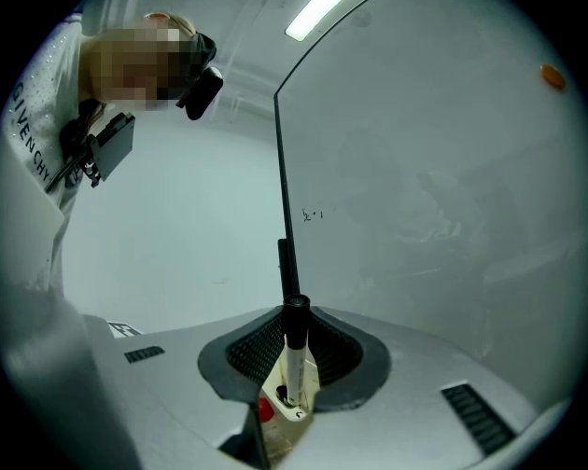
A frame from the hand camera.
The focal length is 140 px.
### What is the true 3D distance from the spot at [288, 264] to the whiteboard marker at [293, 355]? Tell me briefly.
Approximately 16.4cm.

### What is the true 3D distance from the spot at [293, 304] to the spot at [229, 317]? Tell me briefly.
Approximately 130.9cm.

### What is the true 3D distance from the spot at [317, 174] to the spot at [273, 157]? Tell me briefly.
Approximately 193.8cm.

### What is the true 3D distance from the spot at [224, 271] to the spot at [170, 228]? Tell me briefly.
Approximately 62.9cm.

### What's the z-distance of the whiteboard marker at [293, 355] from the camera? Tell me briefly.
Maybe 10.2cm.

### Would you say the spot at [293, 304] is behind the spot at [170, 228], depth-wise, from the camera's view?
no

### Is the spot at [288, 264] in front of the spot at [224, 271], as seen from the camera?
yes

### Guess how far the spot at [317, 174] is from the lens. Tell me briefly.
Roughly 21.6cm from the viewpoint.

